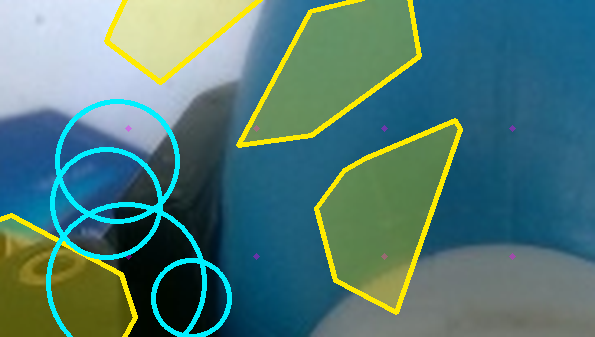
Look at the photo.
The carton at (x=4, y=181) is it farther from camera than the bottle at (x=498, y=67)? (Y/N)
Y
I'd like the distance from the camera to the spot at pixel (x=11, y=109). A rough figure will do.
51cm
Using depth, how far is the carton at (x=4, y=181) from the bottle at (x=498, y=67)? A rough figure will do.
34cm
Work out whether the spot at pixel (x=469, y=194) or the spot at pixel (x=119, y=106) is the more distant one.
the spot at pixel (x=119, y=106)
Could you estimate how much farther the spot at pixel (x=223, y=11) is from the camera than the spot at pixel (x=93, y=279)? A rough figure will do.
39cm
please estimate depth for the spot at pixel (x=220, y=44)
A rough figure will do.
47cm
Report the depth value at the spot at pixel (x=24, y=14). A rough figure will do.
49cm
